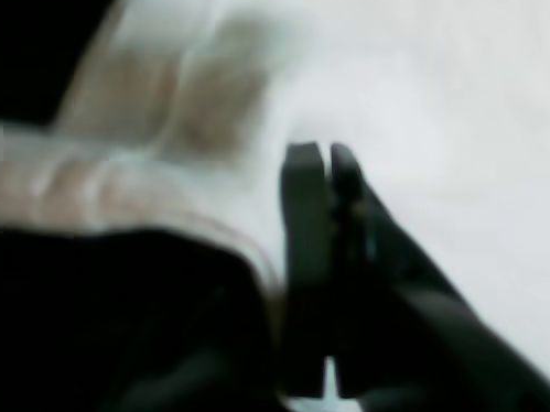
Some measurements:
Range to the point at (x=433, y=117)?
Options: 2367 millimetres | 537 millimetres | 1128 millimetres | 256 millimetres
256 millimetres

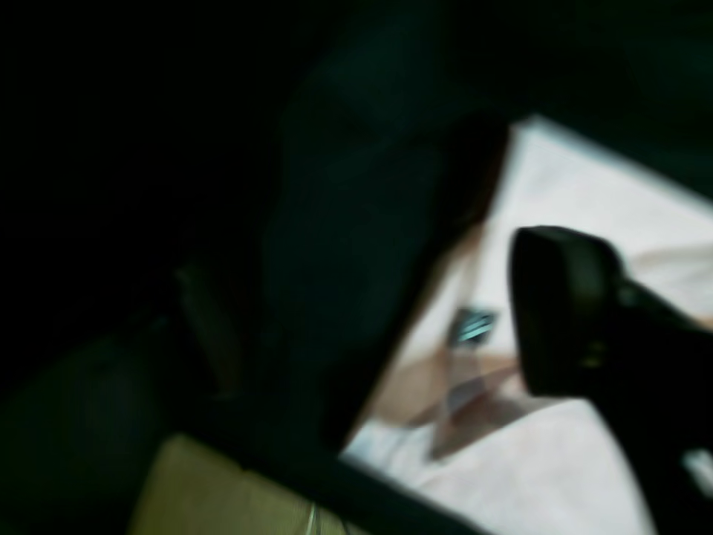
Range to the point at (x=424, y=39)?
Options: 271 millimetres | 193 millimetres | 380 millimetres
193 millimetres

